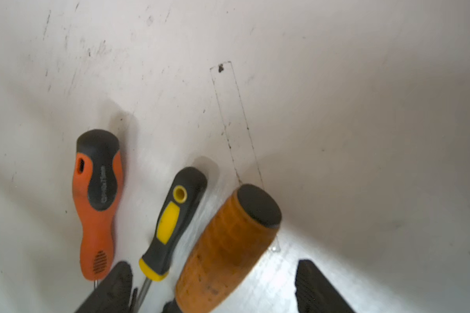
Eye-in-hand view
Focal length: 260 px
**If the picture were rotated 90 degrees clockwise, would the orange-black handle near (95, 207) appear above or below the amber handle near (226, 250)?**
above

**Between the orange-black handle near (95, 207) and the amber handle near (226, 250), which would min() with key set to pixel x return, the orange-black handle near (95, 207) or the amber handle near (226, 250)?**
the orange-black handle

